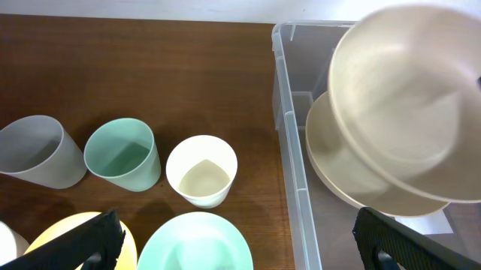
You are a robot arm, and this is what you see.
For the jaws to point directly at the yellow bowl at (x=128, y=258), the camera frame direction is down.
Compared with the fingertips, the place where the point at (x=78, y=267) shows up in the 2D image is lower.
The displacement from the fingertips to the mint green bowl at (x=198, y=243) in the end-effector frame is 53 millimetres left, 181 millimetres down and 141 millimetres forward.
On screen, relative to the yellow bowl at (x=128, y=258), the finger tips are higher.
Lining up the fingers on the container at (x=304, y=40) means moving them 89 millimetres right and 43 millimetres up.
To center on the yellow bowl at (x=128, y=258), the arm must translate left.
